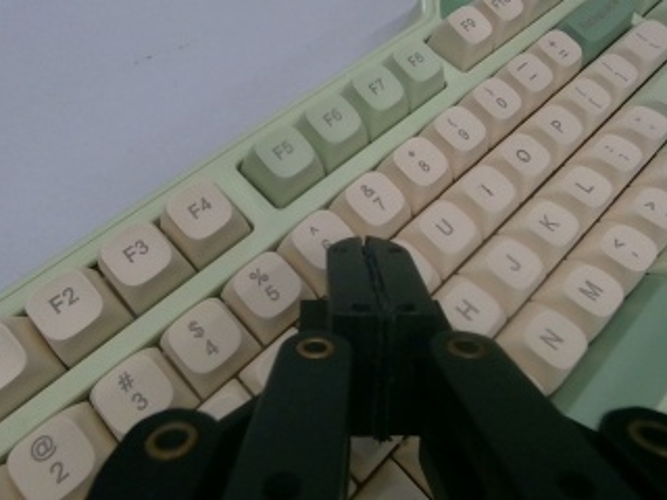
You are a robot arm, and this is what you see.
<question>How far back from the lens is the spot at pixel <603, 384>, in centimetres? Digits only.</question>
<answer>11.0</answer>
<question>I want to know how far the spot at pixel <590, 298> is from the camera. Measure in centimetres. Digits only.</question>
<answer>11.9</answer>
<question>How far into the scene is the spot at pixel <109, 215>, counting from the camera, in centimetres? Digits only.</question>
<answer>15.7</answer>
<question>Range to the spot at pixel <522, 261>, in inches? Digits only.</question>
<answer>4.8</answer>
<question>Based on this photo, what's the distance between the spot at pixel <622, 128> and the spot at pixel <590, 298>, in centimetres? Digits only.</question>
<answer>6.6</answer>
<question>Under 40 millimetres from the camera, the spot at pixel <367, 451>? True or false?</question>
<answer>false</answer>
